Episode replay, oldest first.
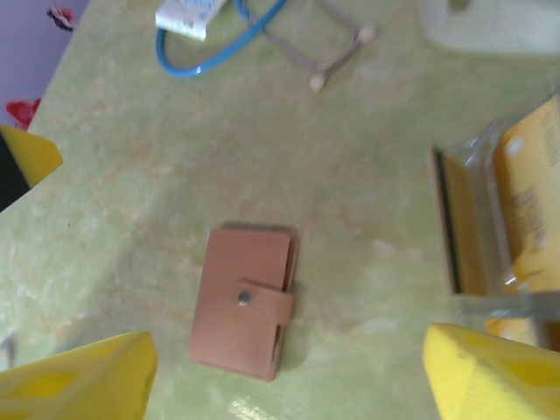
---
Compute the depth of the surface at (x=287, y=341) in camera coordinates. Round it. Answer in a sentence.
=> The camera is 25 cm from the surface at (x=287, y=341).
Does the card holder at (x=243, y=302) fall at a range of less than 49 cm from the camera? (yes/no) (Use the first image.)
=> yes
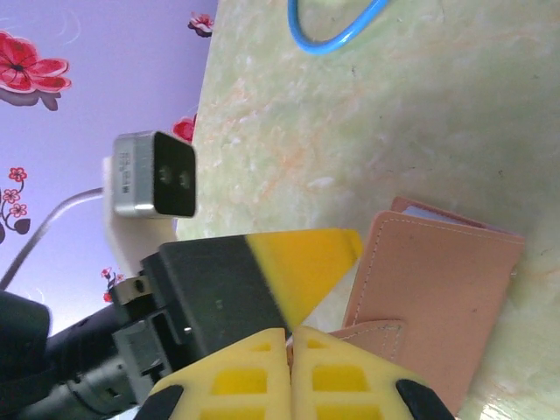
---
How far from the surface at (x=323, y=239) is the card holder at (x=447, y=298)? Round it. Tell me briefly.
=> 6 cm or so.
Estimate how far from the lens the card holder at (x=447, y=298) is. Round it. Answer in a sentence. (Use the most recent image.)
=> It's roughly 14 cm from the lens.
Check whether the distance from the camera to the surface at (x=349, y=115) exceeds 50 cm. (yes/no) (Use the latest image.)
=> no
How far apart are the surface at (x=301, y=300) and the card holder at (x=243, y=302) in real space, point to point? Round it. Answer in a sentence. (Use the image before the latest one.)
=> My estimate is 4 cm.
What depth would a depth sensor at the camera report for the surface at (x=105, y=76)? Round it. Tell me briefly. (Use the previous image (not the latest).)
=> 45 cm from the camera.
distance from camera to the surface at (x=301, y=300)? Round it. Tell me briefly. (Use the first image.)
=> 25 cm.
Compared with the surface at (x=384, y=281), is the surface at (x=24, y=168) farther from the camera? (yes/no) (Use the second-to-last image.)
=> no
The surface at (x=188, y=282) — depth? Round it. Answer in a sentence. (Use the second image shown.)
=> I'd say 12 cm.
